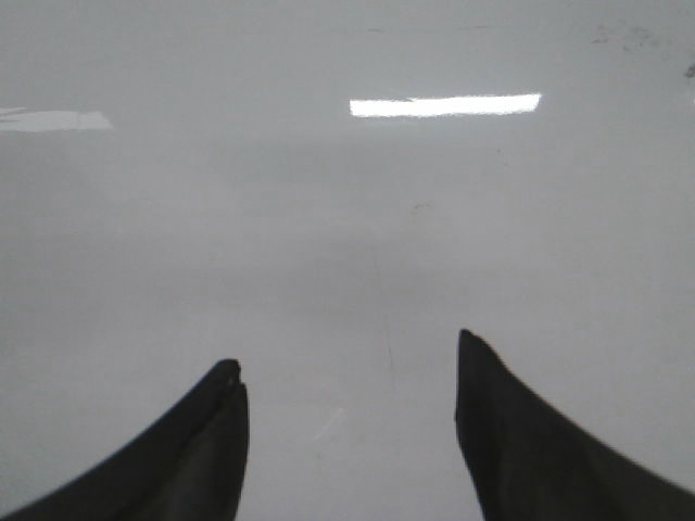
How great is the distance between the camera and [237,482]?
6.9 cm

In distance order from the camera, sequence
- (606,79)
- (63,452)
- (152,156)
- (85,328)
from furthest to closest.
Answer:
(63,452), (85,328), (152,156), (606,79)

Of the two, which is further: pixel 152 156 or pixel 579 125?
pixel 152 156

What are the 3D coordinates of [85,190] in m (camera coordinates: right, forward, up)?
(-0.160, 0.333, 0.036)

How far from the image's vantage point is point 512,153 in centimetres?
30.0

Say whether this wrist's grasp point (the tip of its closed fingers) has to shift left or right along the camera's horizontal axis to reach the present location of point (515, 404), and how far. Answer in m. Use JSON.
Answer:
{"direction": "right", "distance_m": 0.028}

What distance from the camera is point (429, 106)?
0.978 feet

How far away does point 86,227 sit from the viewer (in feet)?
1.113

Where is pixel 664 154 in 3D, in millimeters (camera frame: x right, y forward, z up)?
(173, 292, 51)

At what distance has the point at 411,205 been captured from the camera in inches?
12.29

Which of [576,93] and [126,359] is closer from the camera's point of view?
[576,93]

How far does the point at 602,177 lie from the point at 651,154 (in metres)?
0.027

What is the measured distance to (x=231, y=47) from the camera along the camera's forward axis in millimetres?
301

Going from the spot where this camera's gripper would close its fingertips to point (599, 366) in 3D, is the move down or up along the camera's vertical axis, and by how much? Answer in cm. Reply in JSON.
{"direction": "down", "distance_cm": 3.9}

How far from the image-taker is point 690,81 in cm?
28.4

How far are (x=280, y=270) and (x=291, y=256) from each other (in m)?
0.012

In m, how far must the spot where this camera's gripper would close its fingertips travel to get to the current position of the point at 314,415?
0.251

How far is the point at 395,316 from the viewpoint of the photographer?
331mm

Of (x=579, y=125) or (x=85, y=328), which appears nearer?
(x=579, y=125)

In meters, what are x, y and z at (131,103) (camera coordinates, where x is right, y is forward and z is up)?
(-0.124, 0.316, 0.085)

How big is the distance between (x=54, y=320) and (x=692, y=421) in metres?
0.410

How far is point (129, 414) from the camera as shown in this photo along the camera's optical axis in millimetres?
370

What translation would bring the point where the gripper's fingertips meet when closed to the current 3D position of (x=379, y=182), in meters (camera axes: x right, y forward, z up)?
(0.018, 0.194, 0.070)

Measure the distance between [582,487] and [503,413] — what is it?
29mm

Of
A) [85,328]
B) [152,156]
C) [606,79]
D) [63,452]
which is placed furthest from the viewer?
[63,452]

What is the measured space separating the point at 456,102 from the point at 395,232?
8.1 cm

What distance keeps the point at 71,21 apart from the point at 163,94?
2.58 inches
